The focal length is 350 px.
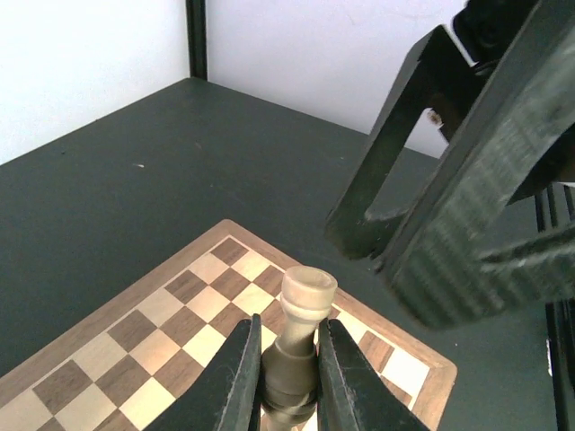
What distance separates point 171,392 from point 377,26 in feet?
2.021

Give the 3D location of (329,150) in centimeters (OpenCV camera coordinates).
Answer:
(7.0, -11.6, 60.9)

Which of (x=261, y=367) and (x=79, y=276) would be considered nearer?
(x=261, y=367)

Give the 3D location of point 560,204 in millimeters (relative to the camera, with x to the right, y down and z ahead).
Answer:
(439, -22, 565)

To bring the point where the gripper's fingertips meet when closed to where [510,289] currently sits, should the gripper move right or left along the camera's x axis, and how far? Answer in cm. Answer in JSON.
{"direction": "right", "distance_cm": 3.8}

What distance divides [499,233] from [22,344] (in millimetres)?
579

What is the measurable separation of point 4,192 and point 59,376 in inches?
11.68

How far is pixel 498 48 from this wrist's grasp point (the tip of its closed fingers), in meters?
0.109

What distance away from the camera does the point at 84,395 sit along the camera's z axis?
0.262 metres

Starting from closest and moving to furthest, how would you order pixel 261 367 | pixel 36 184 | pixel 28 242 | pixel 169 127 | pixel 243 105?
pixel 261 367 < pixel 28 242 < pixel 36 184 < pixel 169 127 < pixel 243 105

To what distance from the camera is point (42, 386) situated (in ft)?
0.864

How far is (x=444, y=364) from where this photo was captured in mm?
317

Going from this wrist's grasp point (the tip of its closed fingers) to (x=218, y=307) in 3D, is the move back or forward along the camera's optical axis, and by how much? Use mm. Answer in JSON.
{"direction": "forward", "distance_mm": 235}

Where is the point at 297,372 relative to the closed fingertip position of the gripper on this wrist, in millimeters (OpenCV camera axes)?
(1, -5, -32)

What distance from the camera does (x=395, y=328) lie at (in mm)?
337

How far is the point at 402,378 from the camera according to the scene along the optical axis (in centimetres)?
30.2

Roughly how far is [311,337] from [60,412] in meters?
0.267

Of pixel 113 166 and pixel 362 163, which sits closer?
pixel 362 163

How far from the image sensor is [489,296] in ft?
0.201

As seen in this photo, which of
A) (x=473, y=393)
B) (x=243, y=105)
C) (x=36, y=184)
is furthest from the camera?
(x=243, y=105)

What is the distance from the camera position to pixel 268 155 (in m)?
0.575

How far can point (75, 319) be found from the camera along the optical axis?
0.330 meters

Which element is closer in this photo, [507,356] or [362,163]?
[362,163]

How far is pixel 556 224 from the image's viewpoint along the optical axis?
52.4 centimetres

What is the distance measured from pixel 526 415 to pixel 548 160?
0.310 meters

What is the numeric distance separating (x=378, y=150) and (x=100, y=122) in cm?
61.1

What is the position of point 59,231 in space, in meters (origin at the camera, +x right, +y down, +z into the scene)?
(-0.266, 0.016, 0.406)
